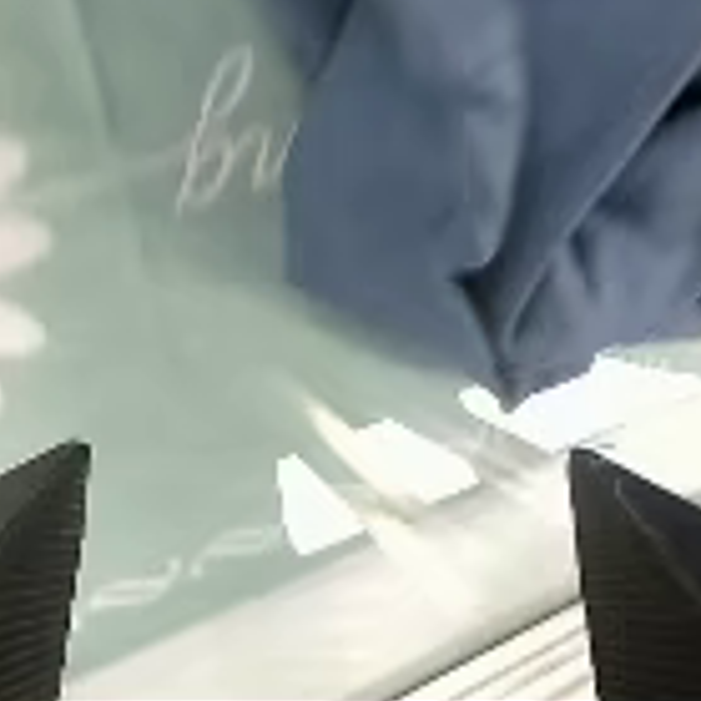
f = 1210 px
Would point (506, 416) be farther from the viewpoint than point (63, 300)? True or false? True
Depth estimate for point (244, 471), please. 34.1 cm
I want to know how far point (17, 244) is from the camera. 29.3 cm
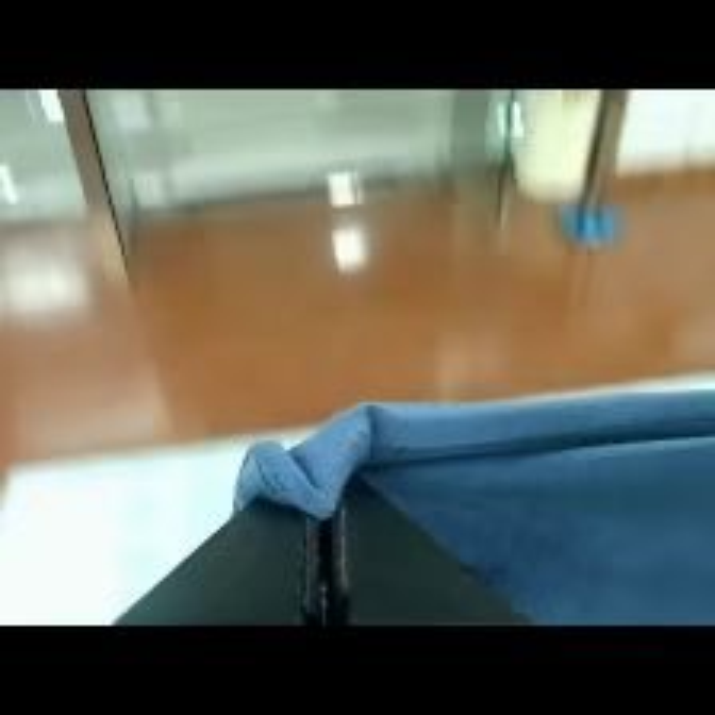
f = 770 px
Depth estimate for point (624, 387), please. 95.7 cm
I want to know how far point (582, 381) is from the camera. 96.9 cm
